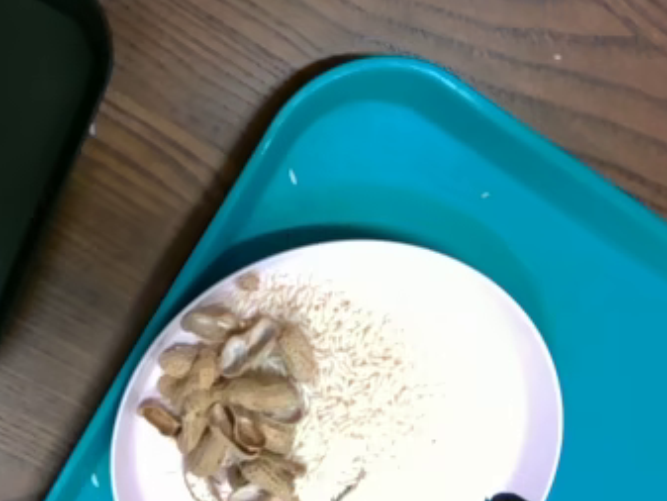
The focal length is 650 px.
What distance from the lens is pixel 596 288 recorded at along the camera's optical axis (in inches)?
11.55

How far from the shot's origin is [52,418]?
251mm

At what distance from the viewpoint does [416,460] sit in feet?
0.93

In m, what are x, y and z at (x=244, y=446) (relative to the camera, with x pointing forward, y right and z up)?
(0.240, -0.034, -0.075)

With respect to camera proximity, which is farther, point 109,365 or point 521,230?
point 521,230

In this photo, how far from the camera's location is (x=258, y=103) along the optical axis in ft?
0.80

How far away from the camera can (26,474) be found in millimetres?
254

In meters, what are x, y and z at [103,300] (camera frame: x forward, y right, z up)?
(0.245, -0.091, -0.020)

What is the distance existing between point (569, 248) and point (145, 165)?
0.18 m

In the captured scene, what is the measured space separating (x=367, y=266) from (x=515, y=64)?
0.312ft

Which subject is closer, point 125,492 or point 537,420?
point 125,492

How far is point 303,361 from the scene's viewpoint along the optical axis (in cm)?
24.5

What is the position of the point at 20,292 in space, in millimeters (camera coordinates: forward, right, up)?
(235, -122, -16)

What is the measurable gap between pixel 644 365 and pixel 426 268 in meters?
0.12

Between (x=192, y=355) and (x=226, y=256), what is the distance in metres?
0.04

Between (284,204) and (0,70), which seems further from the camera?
(284,204)

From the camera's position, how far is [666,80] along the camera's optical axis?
0.28m

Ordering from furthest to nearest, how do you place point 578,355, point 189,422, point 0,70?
point 578,355 → point 189,422 → point 0,70

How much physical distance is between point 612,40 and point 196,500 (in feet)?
0.81

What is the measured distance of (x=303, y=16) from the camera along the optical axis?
0.786ft

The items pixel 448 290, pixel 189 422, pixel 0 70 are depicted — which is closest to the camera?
pixel 0 70

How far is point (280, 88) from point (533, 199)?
4.40 inches

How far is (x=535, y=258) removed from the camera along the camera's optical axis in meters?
0.28
